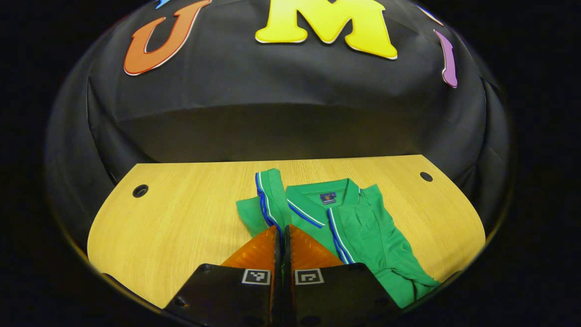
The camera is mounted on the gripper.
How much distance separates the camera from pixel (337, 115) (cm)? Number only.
36.9
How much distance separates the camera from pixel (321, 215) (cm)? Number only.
26.3
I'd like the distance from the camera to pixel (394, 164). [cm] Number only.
44.0
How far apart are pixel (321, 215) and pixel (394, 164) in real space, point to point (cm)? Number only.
35.2
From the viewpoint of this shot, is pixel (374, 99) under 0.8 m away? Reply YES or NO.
YES
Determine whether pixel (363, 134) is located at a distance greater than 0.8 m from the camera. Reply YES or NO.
NO
